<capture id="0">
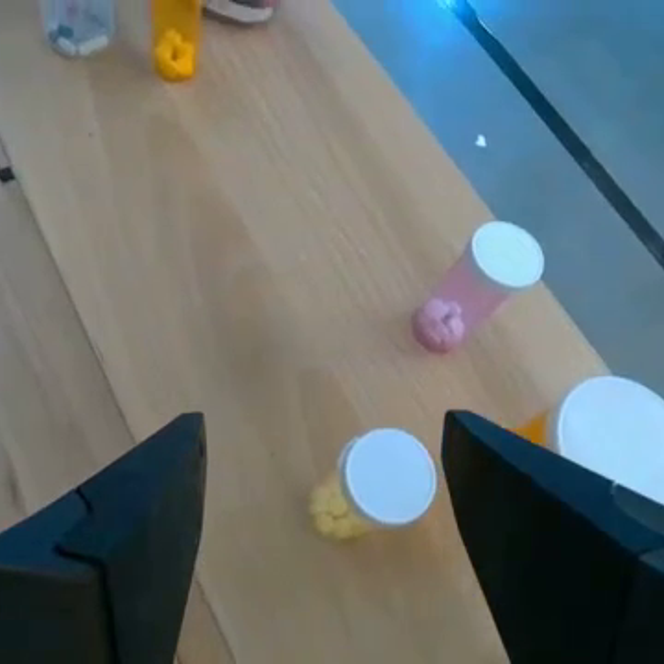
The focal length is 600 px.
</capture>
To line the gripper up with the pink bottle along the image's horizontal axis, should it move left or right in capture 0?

Right

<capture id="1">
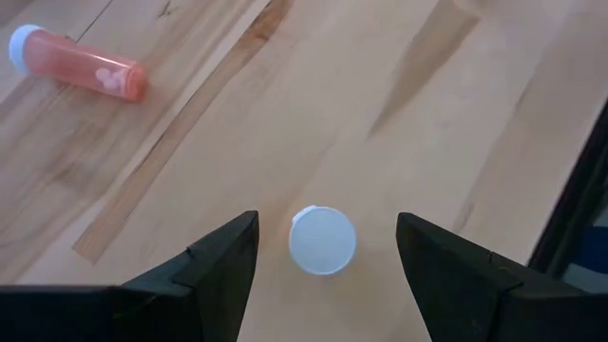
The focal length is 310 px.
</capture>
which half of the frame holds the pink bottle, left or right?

Left

